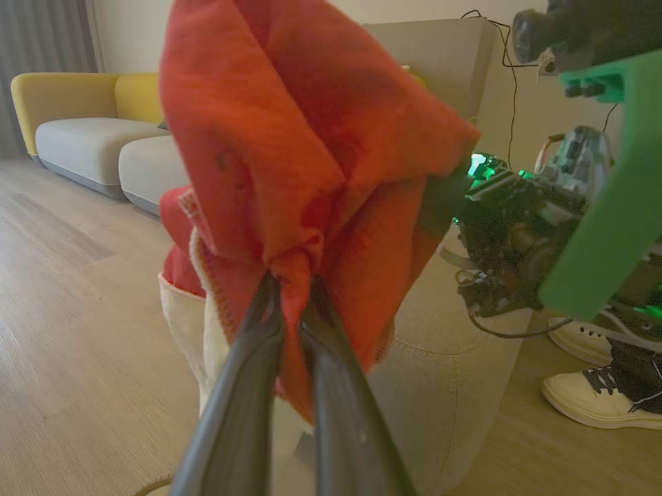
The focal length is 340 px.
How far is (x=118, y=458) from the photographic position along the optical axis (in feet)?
1.837

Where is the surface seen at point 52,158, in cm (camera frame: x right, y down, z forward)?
(-173.3, -55.9, 190.2)

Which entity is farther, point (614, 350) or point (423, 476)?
point (614, 350)

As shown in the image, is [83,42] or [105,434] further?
[83,42]

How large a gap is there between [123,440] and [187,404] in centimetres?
12.7

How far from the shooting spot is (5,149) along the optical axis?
240.4 cm

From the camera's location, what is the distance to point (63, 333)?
0.810 metres

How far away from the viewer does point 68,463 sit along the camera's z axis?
21.24 inches

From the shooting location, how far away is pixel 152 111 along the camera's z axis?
2.056m

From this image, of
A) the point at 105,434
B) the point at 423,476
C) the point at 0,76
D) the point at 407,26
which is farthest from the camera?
the point at 0,76

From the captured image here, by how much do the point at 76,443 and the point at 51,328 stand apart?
0.396 meters

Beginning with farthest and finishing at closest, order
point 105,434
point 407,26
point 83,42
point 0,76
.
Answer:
point 83,42 > point 0,76 > point 407,26 > point 105,434

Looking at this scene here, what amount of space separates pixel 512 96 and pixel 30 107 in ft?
9.212

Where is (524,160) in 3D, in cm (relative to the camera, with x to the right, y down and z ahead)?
(85.1, -39.0, 154.4)

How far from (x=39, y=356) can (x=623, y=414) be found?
1.293 meters

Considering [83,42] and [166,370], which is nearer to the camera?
[166,370]

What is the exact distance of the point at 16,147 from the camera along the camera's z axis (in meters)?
2.463

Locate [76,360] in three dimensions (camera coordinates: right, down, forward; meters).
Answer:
(-0.597, 0.267, 0.740)

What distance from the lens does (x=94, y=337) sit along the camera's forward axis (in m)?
0.808

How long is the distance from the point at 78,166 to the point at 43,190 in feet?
0.966

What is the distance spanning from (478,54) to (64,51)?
3267mm

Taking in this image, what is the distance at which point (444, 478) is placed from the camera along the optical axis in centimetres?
45.4

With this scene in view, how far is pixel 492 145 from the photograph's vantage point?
1.595 metres
